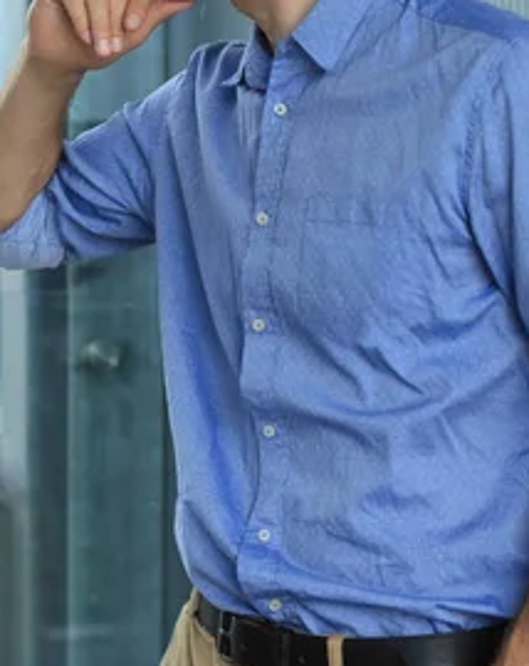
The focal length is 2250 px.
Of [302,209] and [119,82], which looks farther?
[119,82]

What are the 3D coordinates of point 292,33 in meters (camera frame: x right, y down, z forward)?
(0.02, -0.25, 1.86)

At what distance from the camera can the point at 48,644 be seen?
2.61 metres

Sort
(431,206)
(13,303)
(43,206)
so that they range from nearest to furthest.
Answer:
(431,206), (43,206), (13,303)

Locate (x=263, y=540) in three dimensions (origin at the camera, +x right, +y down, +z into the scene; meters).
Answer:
(0.00, 0.17, 1.84)

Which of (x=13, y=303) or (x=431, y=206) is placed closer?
(x=431, y=206)

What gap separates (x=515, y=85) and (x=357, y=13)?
177mm

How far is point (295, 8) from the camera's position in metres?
1.90

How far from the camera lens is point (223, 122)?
197 centimetres

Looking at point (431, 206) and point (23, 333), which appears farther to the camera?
point (23, 333)

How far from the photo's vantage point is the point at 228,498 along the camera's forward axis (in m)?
1.90

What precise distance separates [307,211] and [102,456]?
855 mm

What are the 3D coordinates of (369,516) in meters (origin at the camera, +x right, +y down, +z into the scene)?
(0.08, 0.15, 1.80)

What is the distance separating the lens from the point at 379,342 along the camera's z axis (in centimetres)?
179

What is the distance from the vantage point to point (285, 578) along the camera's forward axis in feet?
5.97

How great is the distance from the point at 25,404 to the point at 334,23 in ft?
2.84

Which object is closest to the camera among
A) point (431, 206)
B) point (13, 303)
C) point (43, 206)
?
point (431, 206)

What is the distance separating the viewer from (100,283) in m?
2.62

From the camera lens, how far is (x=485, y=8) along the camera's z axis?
1.84 m

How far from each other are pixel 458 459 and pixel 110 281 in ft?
2.98

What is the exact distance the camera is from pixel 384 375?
1797 millimetres

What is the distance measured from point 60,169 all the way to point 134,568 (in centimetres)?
70

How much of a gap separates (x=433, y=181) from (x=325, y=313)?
0.14m
